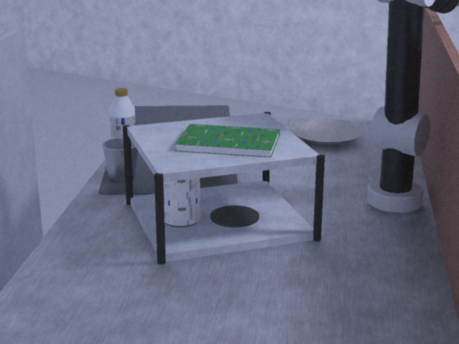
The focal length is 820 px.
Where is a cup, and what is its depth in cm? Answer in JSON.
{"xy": [117, 159], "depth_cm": 176.6}
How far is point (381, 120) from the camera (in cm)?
162.6
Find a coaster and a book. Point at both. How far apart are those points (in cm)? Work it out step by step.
Coaster: pixel (234, 216), depth ≈ 159.4 cm
Book: pixel (228, 140), depth ≈ 151.1 cm
Difference across the image ≈ 14.3 cm
Depth difference = 159.4 - 151.1 = 8.3 cm
Distance = sqrt(difference across the image^2 + depth difference^2) = sqrt(14.3^2 + 8.3^2) = 16.5 cm
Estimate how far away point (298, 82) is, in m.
4.34
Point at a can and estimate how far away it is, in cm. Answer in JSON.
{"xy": [182, 202], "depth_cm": 153.2}
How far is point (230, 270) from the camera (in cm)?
142.7
